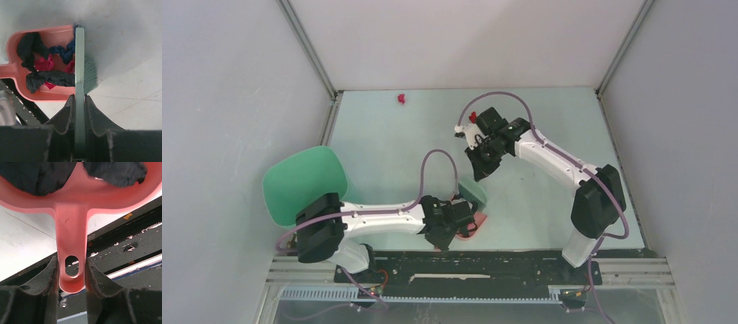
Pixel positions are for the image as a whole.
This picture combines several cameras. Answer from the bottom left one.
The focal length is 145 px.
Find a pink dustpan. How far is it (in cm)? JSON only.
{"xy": [71, 229], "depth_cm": 12.1}
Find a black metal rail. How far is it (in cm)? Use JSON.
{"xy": [151, 229], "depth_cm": 15.9}
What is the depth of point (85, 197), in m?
0.121
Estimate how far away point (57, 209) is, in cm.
11.3
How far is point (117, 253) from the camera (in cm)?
18.2
